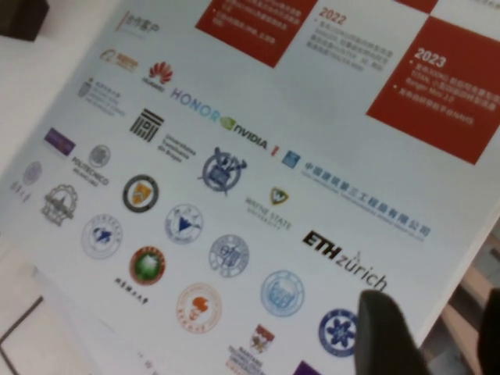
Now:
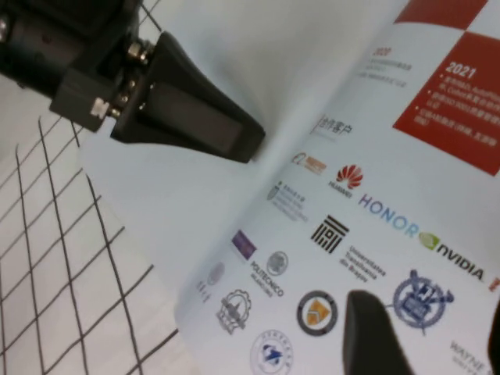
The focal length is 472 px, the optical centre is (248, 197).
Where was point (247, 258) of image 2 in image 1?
[66, 154]
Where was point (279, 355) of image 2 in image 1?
[109, 234]
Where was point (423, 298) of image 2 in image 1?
[224, 168]
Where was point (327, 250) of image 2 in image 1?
[146, 139]
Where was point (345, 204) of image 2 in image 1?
[159, 97]
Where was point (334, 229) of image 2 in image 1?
[151, 120]
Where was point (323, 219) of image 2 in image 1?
[140, 113]
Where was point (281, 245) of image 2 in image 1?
[101, 139]
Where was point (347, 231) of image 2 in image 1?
[162, 121]
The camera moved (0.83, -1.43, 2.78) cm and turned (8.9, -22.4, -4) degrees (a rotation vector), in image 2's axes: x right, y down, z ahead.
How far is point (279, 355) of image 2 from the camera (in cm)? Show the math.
Match in image 1: (109, 234)
Lens distortion: small
Without the rotation = (109, 234) rotated by (-8.9, 22.4, 4) degrees = (292, 304)
Disparity in y = 304 − 355 = -51 px
Pixels from centre = 304 − 197 = 107 px
Depth = (focal length × move down − pixels from centre × move ahead) / disparity = (472 × (-1.43) − 107 × 2.78) / (-51) = (-674.96 − 297.46) / (-51) = -972.42 / (-51) = 19.1 cm
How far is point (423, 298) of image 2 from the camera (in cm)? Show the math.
Match in image 1: (224, 168)
Lens distortion: small
Without the rotation = (224, 168) rotated by (-8.9, 22.4, 4) degrees = (415, 248)
Disparity in y = 248 − 298 = -50 px
Pixels from centre = 248 − 197 = 51 px
Depth = (focal length × move down − pixels from centre × move ahead) / disparity = (472 × (-1.43) − 51 × 2.78) / (-50) = (-674.96 − 141.78) / (-50) = -816.74 / (-50) = 16.3 cm
